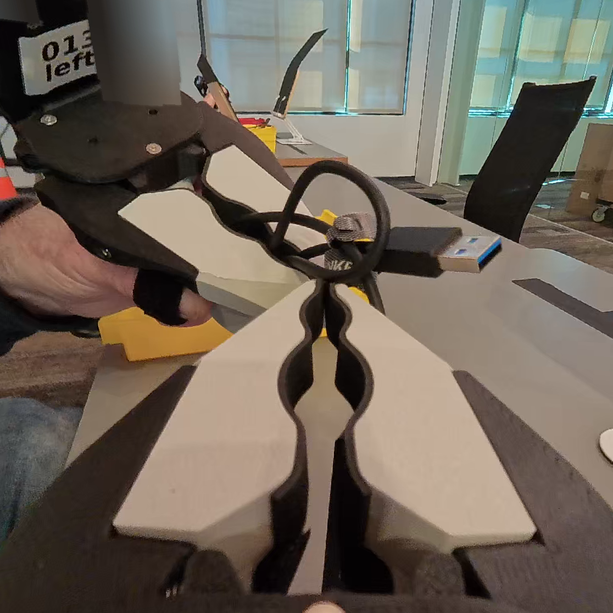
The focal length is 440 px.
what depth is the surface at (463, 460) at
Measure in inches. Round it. 3
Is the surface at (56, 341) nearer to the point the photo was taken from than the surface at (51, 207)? No.
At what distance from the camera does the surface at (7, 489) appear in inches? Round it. 13
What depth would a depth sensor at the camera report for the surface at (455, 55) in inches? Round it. 192
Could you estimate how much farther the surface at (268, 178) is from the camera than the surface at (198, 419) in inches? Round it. 5
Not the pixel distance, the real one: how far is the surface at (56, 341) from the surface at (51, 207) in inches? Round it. 79
